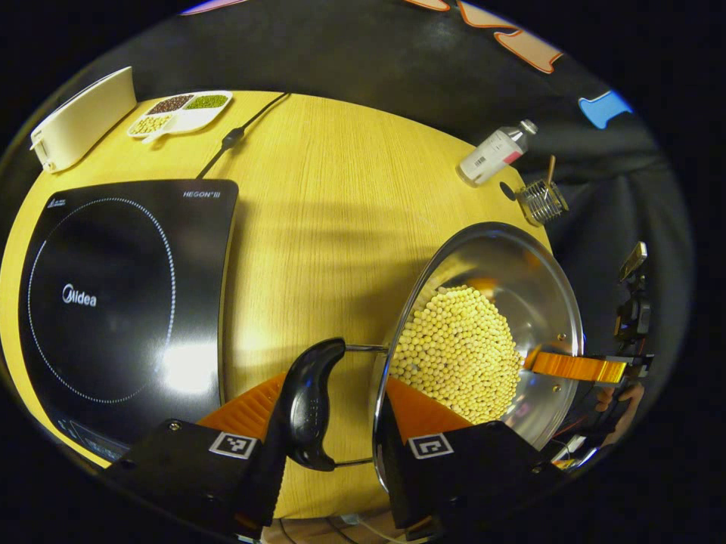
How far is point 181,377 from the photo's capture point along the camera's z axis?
120mm

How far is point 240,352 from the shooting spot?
0.180 meters

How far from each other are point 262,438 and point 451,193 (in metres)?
0.413

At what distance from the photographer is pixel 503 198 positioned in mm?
437

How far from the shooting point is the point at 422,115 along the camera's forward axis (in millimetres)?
395

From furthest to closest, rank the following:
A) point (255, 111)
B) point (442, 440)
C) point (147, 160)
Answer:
point (255, 111) → point (147, 160) → point (442, 440)

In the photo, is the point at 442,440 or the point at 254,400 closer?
the point at 442,440

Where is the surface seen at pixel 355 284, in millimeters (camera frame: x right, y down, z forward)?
(-8, 14, 245)

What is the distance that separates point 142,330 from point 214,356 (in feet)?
0.207

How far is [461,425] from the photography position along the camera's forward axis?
75mm

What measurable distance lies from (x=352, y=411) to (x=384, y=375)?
141 mm

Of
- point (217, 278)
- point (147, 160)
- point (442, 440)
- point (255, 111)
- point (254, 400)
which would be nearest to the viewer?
point (442, 440)

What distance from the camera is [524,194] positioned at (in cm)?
42.9

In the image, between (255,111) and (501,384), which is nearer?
(501,384)

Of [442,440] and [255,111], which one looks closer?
[442,440]

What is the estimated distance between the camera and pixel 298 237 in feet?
0.775

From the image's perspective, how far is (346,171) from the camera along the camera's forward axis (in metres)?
0.289

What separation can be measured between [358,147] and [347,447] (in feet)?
1.412

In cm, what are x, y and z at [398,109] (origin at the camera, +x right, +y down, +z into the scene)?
(8.3, -37.2, 38.1)

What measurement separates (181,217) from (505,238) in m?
0.266

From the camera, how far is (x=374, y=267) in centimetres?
26.0

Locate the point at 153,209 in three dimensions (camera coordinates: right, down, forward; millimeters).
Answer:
(-175, -63, 141)

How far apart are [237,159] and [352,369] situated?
300mm
